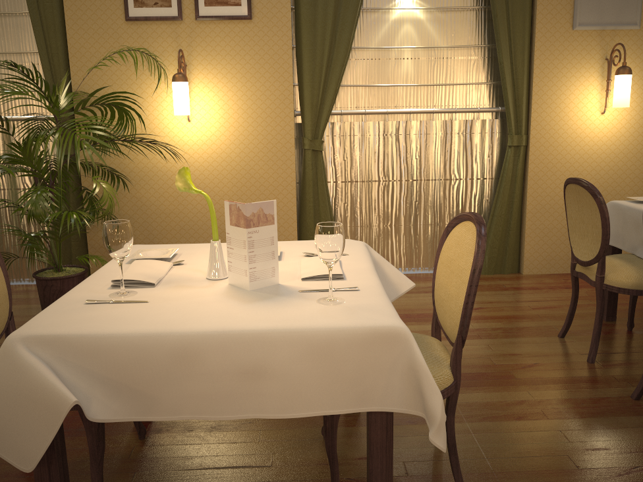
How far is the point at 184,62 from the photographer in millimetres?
4267

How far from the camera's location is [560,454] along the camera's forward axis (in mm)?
2237

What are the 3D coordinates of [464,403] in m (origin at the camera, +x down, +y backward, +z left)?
(0.74, -2.65, -0.65)

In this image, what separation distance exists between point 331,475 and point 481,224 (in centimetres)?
94

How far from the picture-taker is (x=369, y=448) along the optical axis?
1619mm

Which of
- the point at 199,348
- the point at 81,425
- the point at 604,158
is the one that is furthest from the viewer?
the point at 604,158

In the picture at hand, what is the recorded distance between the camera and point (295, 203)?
4.60m

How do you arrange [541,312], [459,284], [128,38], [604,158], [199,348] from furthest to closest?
[604,158], [128,38], [541,312], [459,284], [199,348]

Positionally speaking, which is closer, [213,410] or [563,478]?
[213,410]

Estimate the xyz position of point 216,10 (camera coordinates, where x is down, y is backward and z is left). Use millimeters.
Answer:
(-1689, -4279, 771)

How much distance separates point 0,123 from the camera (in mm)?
4620

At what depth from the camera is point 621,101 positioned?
421 centimetres

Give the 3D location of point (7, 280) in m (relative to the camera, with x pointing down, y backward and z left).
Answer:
(0.15, -2.20, 1.18)

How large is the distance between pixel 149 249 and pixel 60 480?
0.95m

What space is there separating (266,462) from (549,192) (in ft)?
11.1

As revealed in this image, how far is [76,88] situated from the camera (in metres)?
4.37

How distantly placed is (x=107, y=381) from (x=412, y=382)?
785 millimetres

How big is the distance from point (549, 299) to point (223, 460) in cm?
277

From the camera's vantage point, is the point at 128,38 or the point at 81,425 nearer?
the point at 81,425

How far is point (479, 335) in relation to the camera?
3.47 meters

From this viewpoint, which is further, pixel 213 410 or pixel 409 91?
pixel 409 91

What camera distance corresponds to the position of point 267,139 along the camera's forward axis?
4.49 meters

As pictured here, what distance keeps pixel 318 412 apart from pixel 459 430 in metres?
1.11
